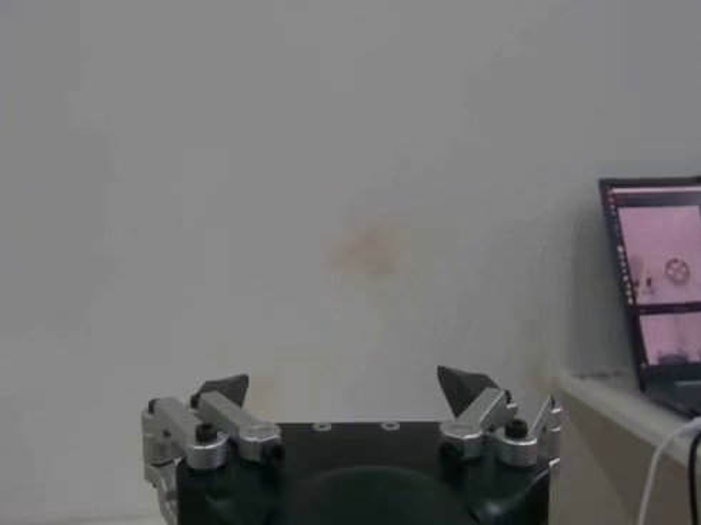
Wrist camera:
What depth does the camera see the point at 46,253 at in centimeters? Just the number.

51.6

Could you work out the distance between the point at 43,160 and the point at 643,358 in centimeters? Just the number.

70.6

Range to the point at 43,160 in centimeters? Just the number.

50.8

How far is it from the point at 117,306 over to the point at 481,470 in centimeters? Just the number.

49.8

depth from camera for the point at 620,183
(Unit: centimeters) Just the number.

58.6

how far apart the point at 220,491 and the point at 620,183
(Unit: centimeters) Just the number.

60.3

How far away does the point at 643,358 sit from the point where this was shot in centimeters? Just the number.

53.6

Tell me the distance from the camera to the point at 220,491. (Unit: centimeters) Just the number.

13.1

